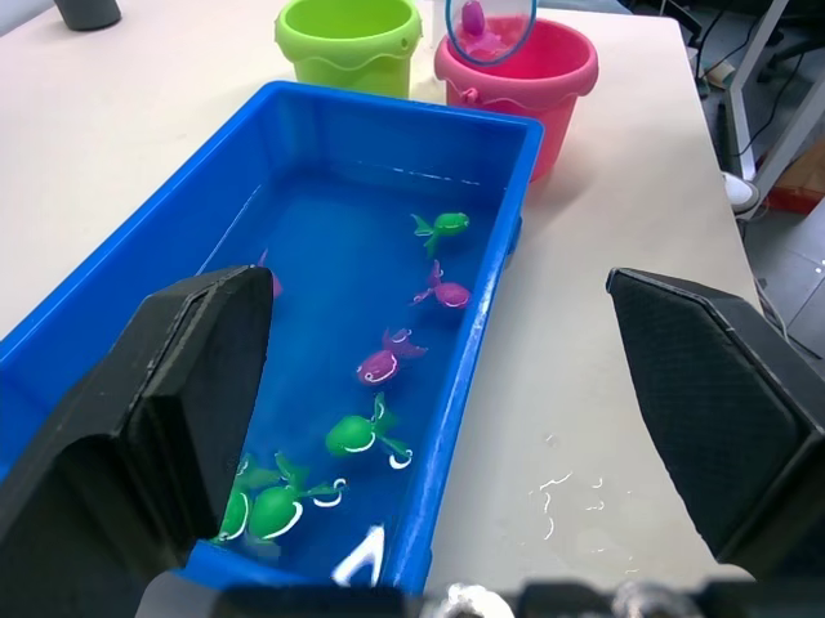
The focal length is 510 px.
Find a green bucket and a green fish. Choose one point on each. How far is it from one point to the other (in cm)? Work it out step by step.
Green bucket: pixel (342, 44), depth ≈ 35.8 cm
Green fish: pixel (451, 224), depth ≈ 33.8 cm
Difference in the image plane ≈ 15.2 cm
Depth difference = 35.8 - 33.8 = 2.0 cm
Total distance = √(difference in the image plane² + depth difference²) = √(15.2² + 2.0²) = 15.3 cm
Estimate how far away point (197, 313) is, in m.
0.068
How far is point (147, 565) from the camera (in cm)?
6.4
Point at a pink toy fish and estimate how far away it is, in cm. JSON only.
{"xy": [382, 366], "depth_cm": 26.5}
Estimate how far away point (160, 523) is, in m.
0.062
